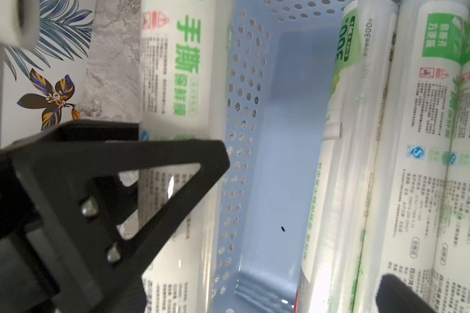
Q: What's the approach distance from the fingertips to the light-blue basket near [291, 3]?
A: 242 mm
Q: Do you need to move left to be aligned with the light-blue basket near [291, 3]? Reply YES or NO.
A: NO
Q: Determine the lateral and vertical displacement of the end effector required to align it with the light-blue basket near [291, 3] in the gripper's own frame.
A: 27 mm to the right / 91 mm up
